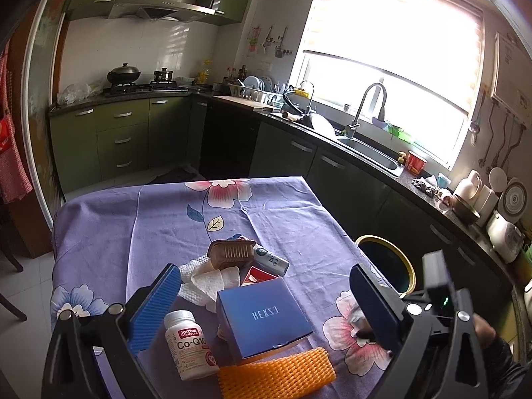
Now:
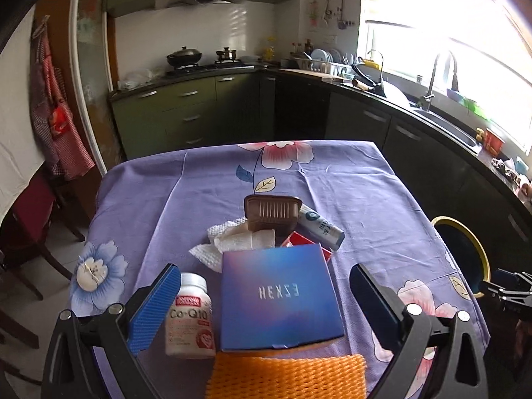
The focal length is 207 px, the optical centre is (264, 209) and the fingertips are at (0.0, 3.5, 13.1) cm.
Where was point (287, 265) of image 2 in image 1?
[265, 295]
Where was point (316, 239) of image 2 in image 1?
[267, 269]
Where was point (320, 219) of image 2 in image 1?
[268, 253]
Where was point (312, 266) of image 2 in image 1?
[280, 293]
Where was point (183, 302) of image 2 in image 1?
[186, 334]
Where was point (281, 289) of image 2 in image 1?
[266, 311]
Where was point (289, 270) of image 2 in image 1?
[267, 298]
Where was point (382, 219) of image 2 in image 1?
[315, 246]
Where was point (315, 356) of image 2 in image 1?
[288, 354]
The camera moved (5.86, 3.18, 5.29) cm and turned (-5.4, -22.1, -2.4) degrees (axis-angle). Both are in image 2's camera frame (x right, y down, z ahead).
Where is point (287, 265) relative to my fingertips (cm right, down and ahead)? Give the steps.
Match in image 1: (265, 295)
Lens distortion: small
Without the rotation = (265, 295) rotated by (5.4, 22.1, 2.4) degrees = (344, 280)
Shift in x = 344 - 287 = 57 px
Pixels from centre = 344 - 264 = 80 px
Depth = (focal length * move right - pixels from centre * move ahead) / shift = (207 * 5.86 - 80 * 5.29) / 57 = (1213.02 - 423.2) / 57 = 789.82 / 57 = 13.9 cm
Right of the camera ≈ 1.6 cm
Down from the camera ≈ 3.9 cm
Offset = (right, down, depth) - fingertips = (1.6, 3.9, 13.9) - (0.0, 3.5, 13.1) = (1.6, 0.4, 0.8) cm
Between the fingers? maybe
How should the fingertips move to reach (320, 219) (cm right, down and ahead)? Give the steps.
Match in image 1: (268, 253)
Lens distortion: small
Without the rotation = (268, 253) rotated by (5.4, 22.1, 2.4) degrees = (350, 237)
Shift in x = 350 - 320 = 30 px
Pixels from centre = 350 - 264 = 86 px
Depth = (focal length * move right - pixels from centre * move ahead) / shift = (207 * 5.86 - 86 * 5.29) / 30 = (1213.02 - 454.94) / 30 = 758.08 / 30 = 25.3 cm
Right of the camera ≈ 7.0 cm
Down from the camera ≈ 1.2 cm
Offset = (right, down, depth) - fingertips = (7.0, 1.2, 25.3) - (0.0, 3.5, 13.1) = (7.0, -2.3, 12.2) cm
Between the fingers? no
